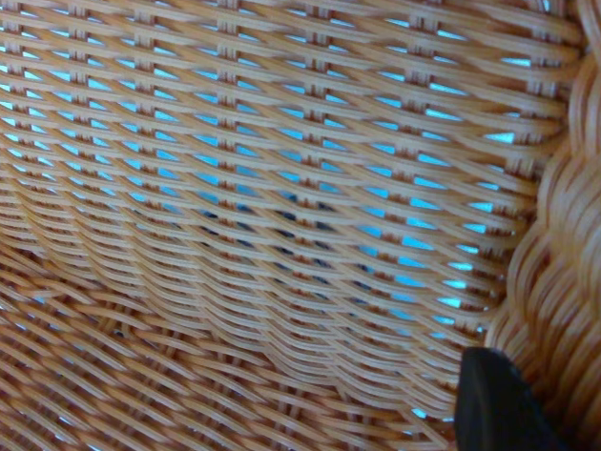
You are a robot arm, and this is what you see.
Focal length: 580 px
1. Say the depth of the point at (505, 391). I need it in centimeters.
Approx. 10.3 centimeters.
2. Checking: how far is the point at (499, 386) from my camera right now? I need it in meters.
Approx. 0.105 meters.
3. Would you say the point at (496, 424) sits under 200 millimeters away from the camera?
Yes.
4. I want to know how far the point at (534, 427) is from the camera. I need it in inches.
Approx. 3.6 inches.
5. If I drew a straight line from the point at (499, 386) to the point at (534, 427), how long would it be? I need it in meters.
Approx. 0.013 meters.
